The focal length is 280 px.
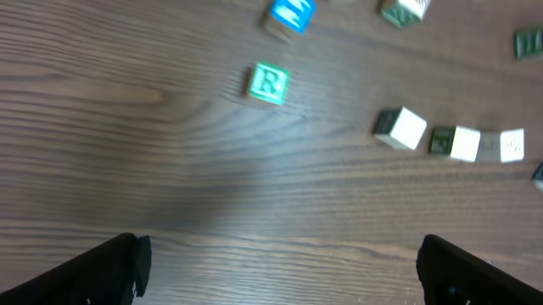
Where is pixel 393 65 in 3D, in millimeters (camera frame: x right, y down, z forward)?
(125, -91, 284)

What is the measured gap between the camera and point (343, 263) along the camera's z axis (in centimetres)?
28.9

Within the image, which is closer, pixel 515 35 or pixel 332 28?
pixel 332 28

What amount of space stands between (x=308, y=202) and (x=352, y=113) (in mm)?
99

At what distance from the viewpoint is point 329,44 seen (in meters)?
0.27

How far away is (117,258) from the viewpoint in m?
0.09

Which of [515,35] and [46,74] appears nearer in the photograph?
[46,74]

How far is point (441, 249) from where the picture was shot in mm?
80

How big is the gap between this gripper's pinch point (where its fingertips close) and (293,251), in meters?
0.19

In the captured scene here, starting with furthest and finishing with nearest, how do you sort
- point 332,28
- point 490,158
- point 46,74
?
1. point 490,158
2. point 332,28
3. point 46,74

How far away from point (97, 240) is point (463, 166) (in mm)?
382

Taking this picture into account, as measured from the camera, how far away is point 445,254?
77 mm

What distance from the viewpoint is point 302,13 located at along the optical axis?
0.23 m

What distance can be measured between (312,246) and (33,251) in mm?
245

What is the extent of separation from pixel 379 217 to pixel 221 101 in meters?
0.20

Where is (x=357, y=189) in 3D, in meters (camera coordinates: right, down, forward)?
(0.089, 0.037, 0.285)

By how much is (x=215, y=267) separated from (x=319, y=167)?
13.9cm

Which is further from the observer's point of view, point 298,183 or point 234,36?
point 298,183

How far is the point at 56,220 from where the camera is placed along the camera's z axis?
22.8 cm

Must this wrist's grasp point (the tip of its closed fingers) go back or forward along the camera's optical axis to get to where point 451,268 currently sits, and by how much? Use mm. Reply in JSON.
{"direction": "back", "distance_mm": 22}

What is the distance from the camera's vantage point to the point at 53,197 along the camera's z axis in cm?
22.7

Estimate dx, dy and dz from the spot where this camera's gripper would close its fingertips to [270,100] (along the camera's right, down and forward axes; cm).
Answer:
(-0.1, -7.7, 13.3)

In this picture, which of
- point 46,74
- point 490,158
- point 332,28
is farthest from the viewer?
point 490,158

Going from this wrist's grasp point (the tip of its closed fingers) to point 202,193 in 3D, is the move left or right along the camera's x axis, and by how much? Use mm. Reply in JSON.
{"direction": "left", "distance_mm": 63}

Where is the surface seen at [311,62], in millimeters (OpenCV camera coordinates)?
(38, -88, 265)

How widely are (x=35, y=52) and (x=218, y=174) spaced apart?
175 mm

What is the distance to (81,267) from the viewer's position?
7.3 cm
